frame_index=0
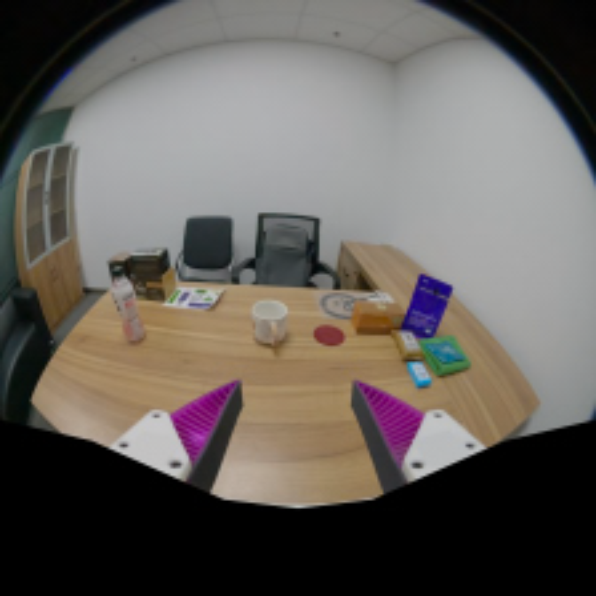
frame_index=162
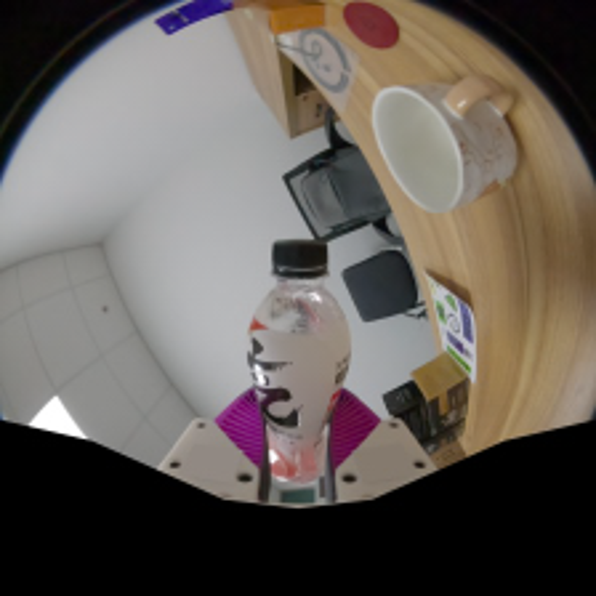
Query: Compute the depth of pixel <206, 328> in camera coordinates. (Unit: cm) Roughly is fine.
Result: Roughly 169 cm from the viewpoint.
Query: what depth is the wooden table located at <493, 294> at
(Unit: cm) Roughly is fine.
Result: 19 cm.
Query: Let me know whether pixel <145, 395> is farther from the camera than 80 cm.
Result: yes
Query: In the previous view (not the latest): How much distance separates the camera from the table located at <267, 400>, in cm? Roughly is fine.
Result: Looks like 44 cm.
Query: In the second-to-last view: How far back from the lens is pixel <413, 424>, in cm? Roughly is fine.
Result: Pixel <413, 424> sits about 9 cm away.
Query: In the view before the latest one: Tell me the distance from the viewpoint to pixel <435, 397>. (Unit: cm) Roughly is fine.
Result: Around 46 cm.
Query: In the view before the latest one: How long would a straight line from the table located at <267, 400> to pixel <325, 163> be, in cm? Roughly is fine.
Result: About 176 cm.
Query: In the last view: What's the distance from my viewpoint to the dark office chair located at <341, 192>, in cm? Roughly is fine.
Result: 89 cm.
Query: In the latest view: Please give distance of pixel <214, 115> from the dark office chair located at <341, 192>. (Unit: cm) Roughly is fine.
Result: Best guess: 98 cm.
